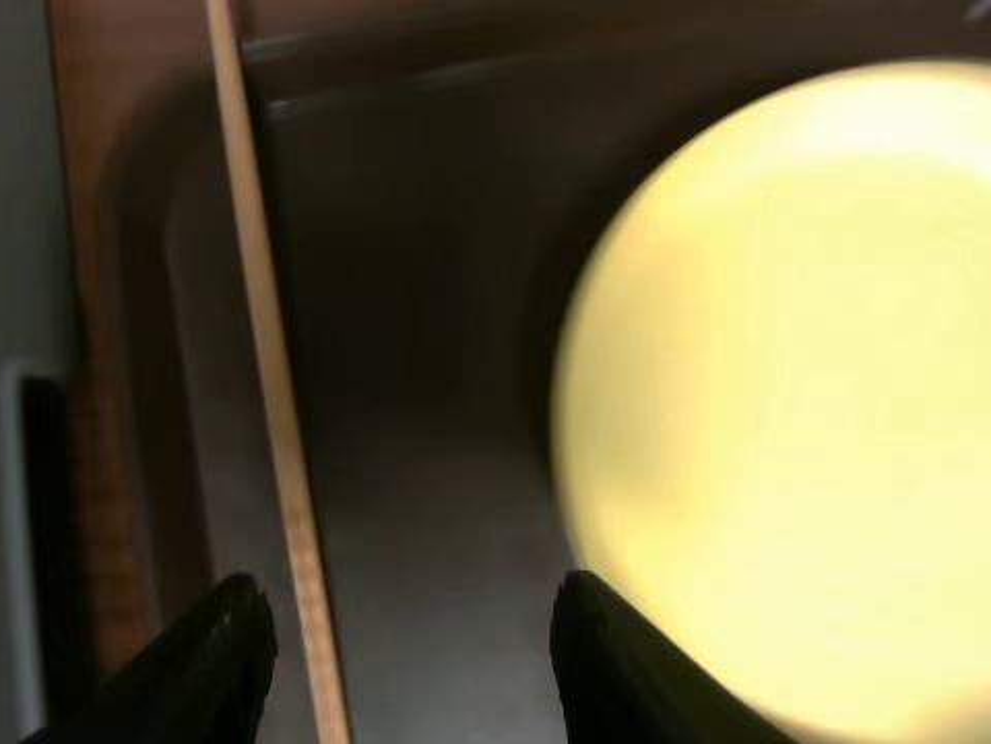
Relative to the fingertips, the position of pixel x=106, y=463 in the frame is higher.
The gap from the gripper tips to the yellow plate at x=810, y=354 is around 6.0 inches.
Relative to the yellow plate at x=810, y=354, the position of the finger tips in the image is lower.
